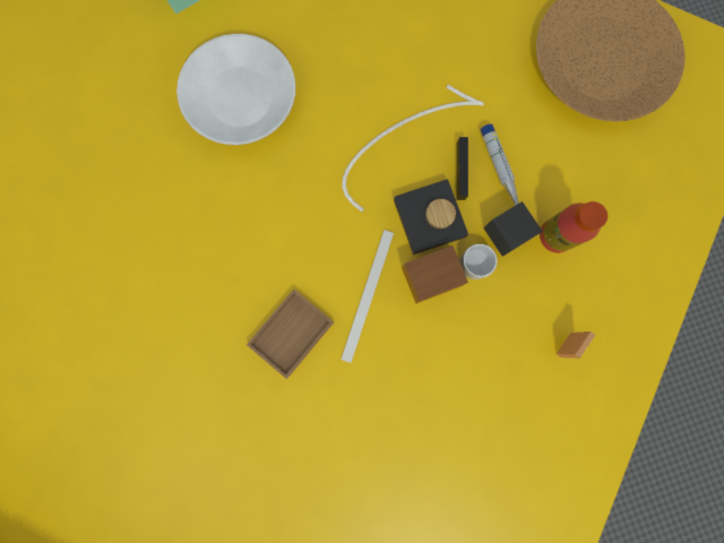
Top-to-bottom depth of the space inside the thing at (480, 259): 0.025 m
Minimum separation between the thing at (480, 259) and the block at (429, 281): 0.006 m
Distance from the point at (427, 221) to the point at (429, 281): 0.078 m
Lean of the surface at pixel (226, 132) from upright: 54 degrees
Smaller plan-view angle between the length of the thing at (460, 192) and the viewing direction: 3 degrees
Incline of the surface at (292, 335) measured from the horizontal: 0 degrees
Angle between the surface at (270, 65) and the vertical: 53 degrees
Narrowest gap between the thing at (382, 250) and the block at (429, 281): 0.023 m
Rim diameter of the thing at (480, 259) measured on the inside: 0.037 m
